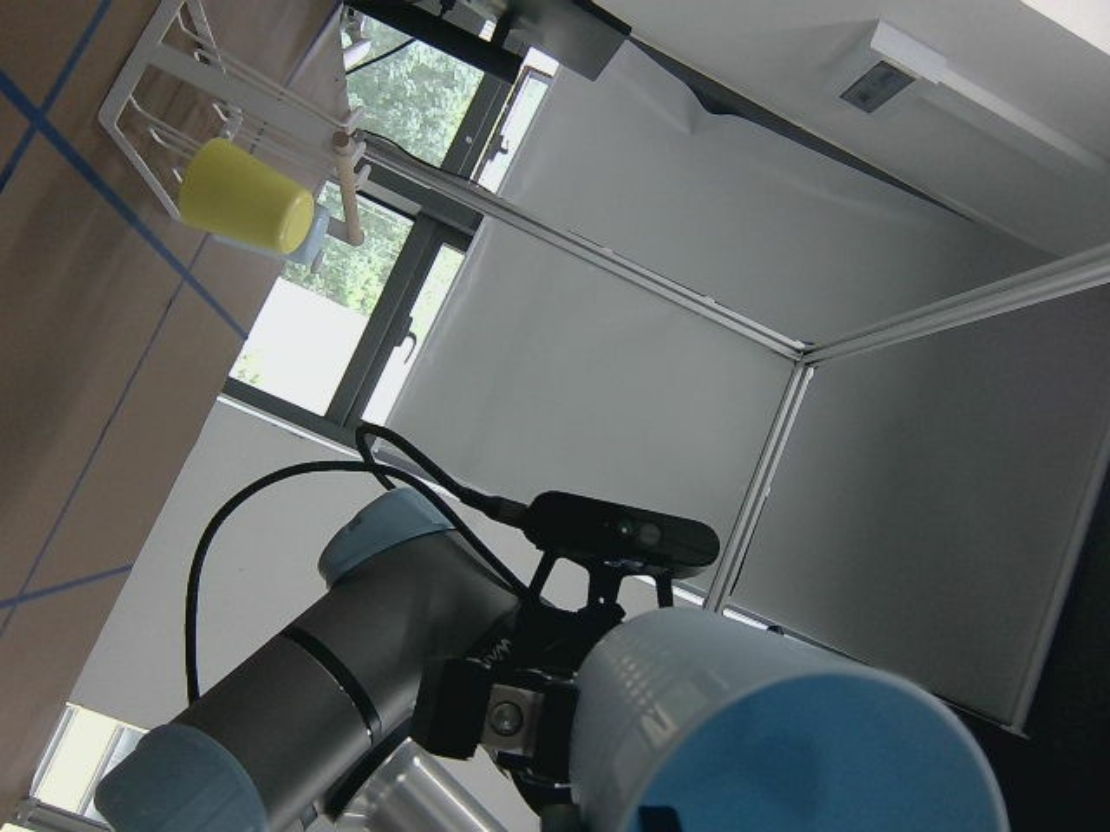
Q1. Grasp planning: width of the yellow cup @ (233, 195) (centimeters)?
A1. 6.3 cm.

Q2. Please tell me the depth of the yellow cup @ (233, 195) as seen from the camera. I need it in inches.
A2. 24.9 in.

